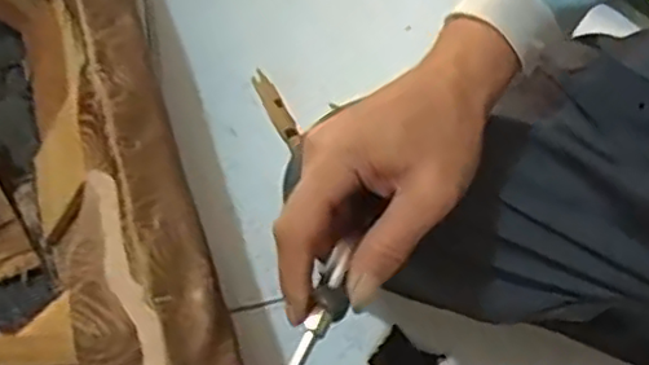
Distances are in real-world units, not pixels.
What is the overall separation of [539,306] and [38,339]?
289mm

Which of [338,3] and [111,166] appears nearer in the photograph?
[111,166]

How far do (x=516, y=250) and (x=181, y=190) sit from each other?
0.714 feet

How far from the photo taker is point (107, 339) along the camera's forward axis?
0.41m

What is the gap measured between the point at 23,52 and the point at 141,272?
360mm

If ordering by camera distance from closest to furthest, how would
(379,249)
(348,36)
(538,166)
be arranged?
(379,249) → (538,166) → (348,36)

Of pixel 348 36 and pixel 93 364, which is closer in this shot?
pixel 93 364

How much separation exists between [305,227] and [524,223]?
0.16 m

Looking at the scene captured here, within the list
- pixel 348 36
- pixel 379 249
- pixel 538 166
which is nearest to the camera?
pixel 379 249

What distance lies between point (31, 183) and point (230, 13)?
0.30 meters

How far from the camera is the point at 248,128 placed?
760 mm

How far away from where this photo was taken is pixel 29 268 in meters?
0.56

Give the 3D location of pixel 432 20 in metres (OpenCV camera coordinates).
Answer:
(0.118, -0.176, 0.820)

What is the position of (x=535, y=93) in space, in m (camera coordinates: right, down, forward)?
(0.137, -0.058, 0.480)

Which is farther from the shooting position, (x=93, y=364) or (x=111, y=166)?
(x=111, y=166)

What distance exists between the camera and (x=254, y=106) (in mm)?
772

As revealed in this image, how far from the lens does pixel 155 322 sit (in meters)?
0.43

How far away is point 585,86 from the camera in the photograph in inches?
18.71

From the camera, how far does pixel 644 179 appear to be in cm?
42.6

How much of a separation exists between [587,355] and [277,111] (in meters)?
0.36

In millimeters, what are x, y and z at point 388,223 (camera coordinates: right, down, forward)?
(33, 21, 388)

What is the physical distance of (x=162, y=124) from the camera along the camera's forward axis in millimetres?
539

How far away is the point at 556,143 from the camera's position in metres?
0.46
